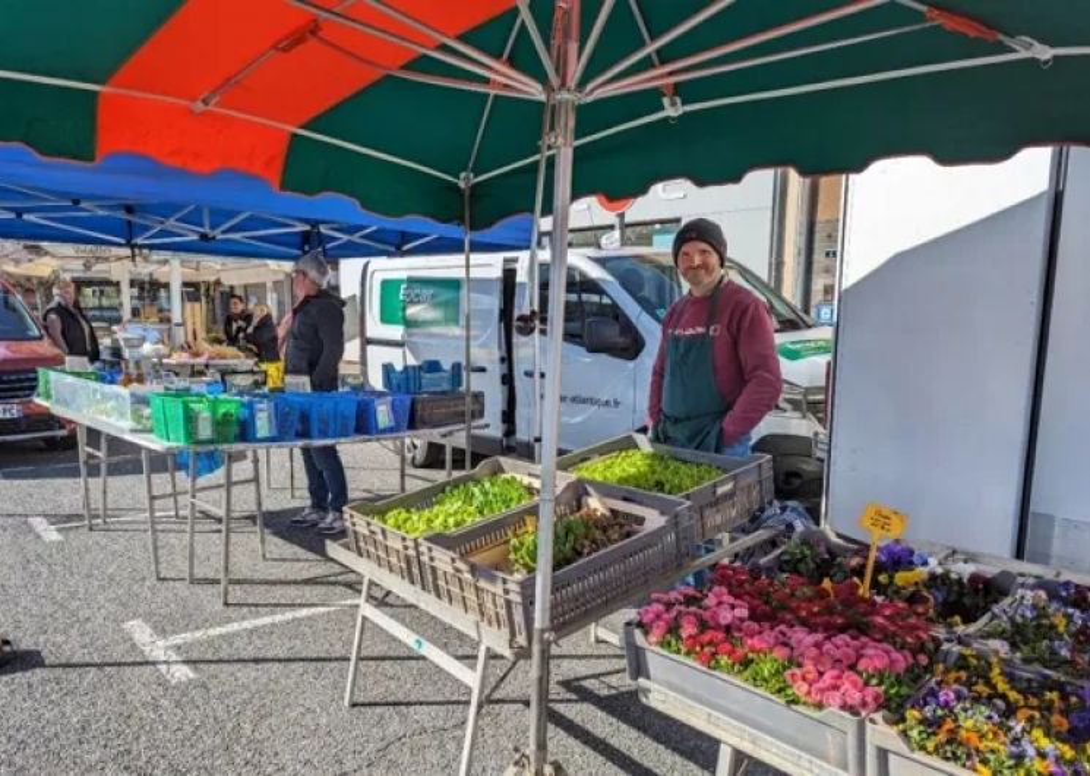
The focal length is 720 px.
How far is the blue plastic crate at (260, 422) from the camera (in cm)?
383.2
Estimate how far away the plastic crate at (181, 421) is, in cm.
365.0
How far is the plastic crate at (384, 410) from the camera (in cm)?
438.3
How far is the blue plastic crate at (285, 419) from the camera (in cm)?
397.5
